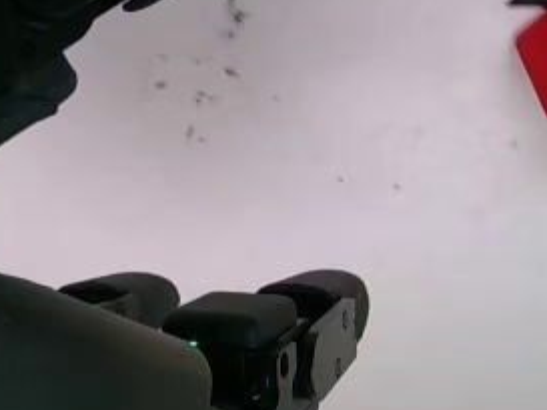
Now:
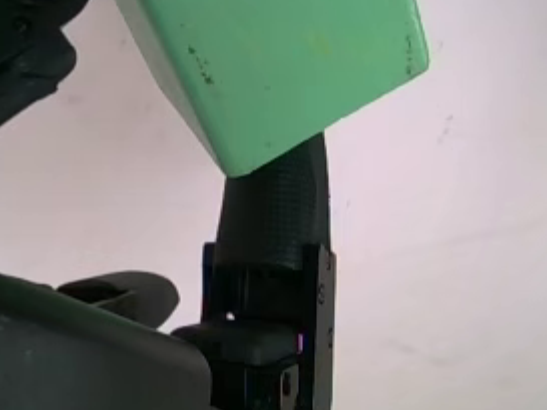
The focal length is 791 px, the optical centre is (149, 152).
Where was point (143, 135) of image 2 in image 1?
[523, 240]
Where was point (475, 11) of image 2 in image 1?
out of view
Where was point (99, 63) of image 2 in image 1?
[511, 193]
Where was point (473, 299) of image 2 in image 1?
out of view
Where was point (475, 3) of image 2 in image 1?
out of view
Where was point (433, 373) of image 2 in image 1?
out of view
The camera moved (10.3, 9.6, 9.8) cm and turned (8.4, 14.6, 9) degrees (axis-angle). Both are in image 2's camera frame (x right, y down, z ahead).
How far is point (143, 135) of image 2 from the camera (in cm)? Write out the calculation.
In image 1: (523, 240)
Lens distortion: small
Without the rotation = (523, 240) rotated by (-8.4, -14.6, -9) degrees = (321, 306)
Parallax in x = 321 − 143 = 178 px
Pixels from centre = 321 − 149 = 172 px
Depth = (focal length × move right − pixels from centre × move ahead) / parallax = (791 × 10.3 − 172 × 9.8) / 178 = (8147.3 − 1685.6) / 178 = 6461.7 / 178 = 36.3 cm
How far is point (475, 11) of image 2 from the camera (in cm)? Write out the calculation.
In image 1: out of view, so can't triangulate
Depth by eye ≈ 35.4 cm
